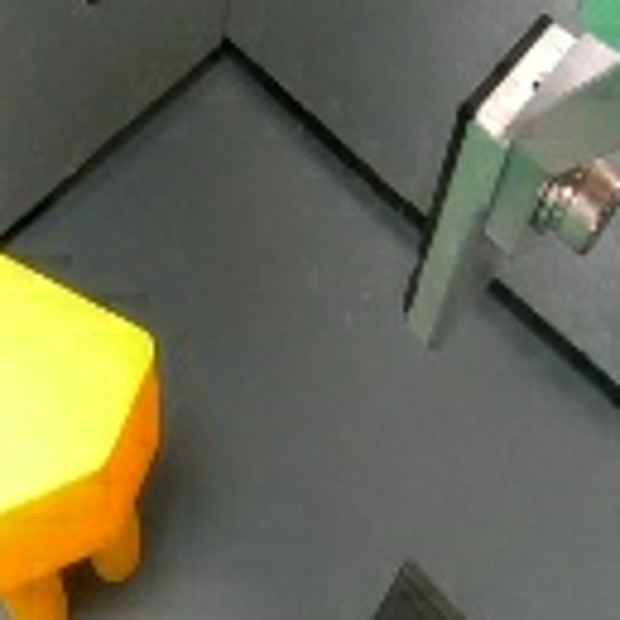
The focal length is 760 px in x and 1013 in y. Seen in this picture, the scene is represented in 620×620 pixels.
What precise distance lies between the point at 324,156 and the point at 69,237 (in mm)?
131

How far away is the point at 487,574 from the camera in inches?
11.82

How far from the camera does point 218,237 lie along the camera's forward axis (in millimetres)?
355

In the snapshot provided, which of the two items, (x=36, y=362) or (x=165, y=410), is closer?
(x=36, y=362)

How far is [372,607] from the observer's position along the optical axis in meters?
0.29

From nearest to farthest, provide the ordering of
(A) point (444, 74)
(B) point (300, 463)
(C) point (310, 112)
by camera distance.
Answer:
1. (B) point (300, 463)
2. (A) point (444, 74)
3. (C) point (310, 112)

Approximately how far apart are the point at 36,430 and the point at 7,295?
35 millimetres

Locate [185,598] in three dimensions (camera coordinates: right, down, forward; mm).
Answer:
(-47, 80, 280)

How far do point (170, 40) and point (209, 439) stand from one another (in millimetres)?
166

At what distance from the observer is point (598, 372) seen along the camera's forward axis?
13.60 inches

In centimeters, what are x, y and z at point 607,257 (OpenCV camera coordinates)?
(12.4, -1.7, 33.3)

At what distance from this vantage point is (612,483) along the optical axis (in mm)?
324

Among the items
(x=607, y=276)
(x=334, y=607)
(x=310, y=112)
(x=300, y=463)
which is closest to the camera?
(x=334, y=607)

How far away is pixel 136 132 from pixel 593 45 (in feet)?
1.00

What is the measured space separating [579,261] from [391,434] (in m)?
0.10

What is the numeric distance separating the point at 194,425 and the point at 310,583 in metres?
0.07

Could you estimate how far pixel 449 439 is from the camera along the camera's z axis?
32.3cm

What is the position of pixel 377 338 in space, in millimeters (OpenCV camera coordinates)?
(29, 9, 340)

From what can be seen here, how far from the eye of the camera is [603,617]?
0.30m

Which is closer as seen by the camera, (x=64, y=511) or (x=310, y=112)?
(x=64, y=511)

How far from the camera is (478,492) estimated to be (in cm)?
31.4

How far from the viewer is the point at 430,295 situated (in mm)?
136

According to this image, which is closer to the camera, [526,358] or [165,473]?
[165,473]
